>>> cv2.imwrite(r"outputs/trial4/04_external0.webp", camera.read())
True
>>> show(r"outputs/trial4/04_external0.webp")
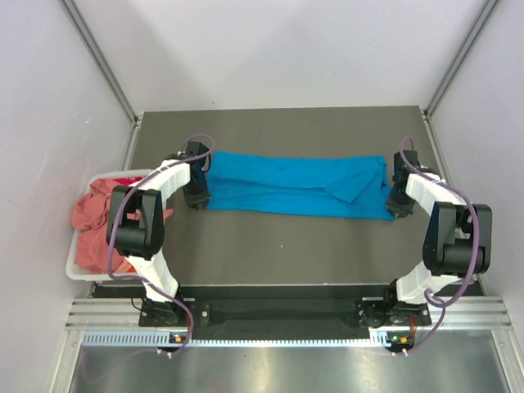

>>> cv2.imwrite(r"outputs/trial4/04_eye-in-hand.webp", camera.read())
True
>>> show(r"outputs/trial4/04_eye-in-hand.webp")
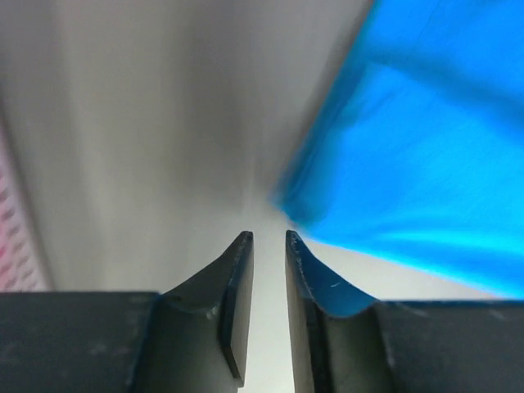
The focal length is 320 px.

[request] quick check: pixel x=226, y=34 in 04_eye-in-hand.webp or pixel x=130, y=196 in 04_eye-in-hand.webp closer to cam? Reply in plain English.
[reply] It looks like pixel x=226, y=34 in 04_eye-in-hand.webp is nearer.
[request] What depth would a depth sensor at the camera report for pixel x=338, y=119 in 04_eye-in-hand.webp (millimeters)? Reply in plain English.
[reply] About 129 millimeters from the camera.
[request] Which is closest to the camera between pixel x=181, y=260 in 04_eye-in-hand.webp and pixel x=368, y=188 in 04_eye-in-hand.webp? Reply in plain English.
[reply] It looks like pixel x=368, y=188 in 04_eye-in-hand.webp is nearer.
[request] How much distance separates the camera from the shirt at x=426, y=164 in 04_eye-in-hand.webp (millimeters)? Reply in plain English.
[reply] 136 millimeters.
